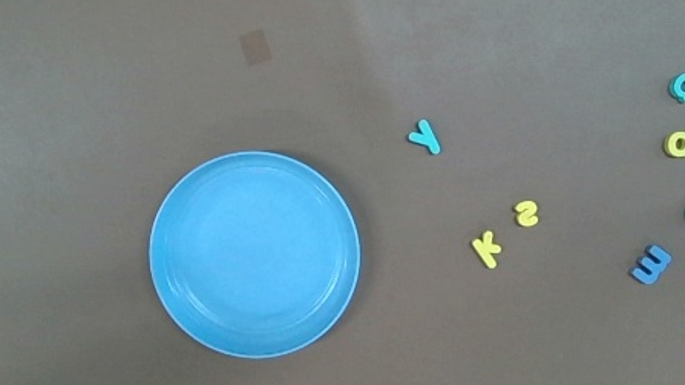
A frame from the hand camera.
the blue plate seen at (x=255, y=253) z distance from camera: 57.8 centimeters
